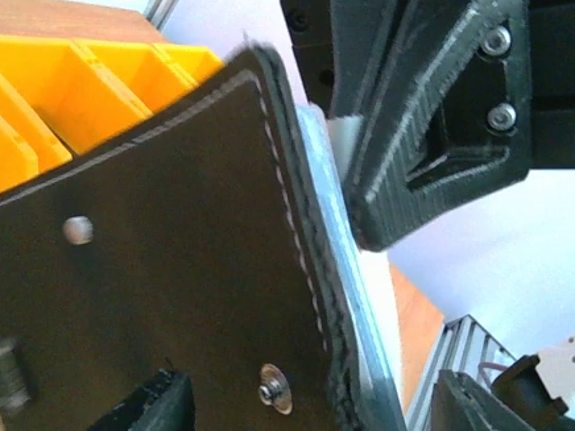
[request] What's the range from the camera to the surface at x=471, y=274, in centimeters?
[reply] 78.8 cm
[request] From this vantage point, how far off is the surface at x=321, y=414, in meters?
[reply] 0.088 m
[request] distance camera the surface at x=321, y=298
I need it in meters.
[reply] 0.084 m
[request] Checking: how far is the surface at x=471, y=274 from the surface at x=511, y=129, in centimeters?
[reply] 69.9 cm
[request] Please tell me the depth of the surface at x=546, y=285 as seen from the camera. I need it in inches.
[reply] 29.4 in
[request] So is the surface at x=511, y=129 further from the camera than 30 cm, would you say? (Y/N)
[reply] N
